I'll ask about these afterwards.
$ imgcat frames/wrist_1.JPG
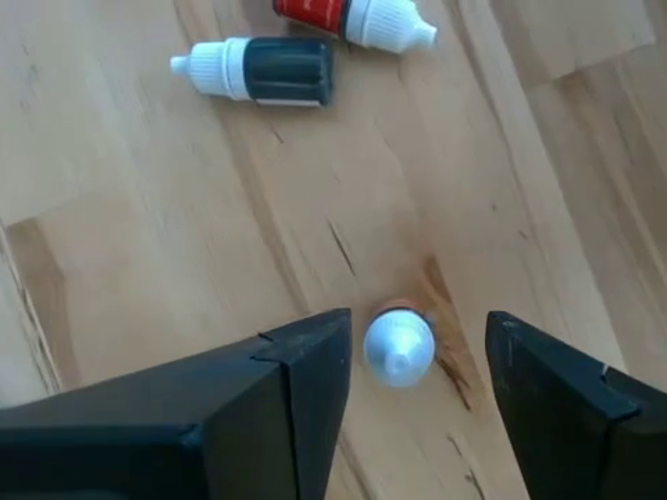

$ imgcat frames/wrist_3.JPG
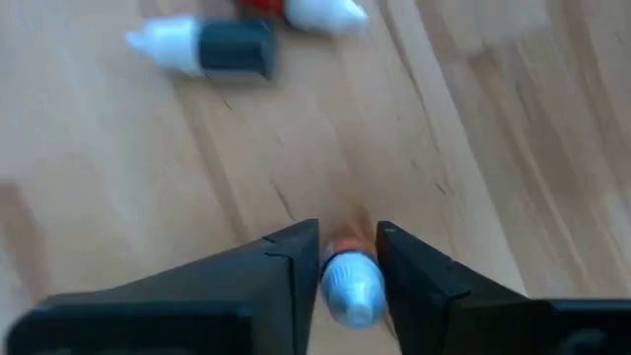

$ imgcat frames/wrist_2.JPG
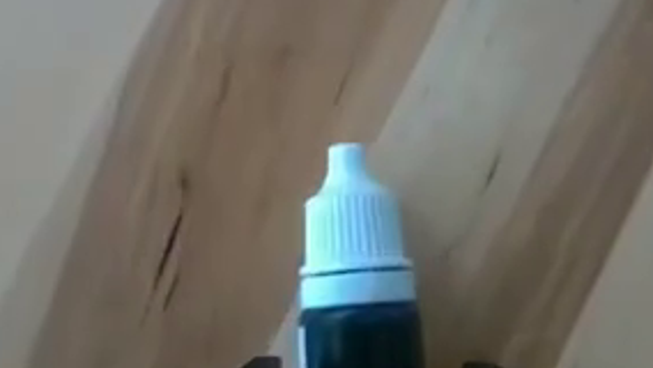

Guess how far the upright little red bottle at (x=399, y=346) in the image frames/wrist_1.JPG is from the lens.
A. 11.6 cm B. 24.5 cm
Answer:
A.
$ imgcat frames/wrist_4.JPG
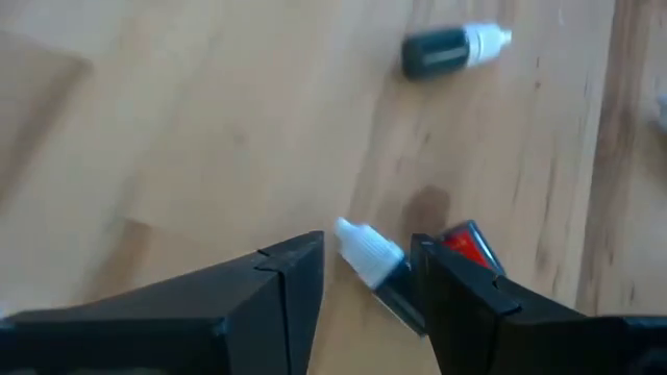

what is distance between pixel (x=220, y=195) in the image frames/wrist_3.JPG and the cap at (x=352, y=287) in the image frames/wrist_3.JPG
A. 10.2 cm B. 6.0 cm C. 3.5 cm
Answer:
B.
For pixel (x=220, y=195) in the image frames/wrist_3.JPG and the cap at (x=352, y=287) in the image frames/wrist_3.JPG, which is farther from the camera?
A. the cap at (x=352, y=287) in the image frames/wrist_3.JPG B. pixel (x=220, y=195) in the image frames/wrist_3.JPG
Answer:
B.
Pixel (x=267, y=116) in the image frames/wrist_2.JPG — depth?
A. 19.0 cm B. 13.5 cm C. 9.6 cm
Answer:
B.
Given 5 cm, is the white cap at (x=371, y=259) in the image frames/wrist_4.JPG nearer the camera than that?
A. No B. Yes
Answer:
A.
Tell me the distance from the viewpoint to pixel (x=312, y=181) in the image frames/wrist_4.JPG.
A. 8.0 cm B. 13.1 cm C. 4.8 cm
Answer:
B.
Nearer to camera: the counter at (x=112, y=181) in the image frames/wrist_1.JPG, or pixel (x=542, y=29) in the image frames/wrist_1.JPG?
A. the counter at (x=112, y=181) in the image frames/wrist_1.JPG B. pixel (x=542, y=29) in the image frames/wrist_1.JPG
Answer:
B.
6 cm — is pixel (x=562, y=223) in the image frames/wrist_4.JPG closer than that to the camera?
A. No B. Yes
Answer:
A.
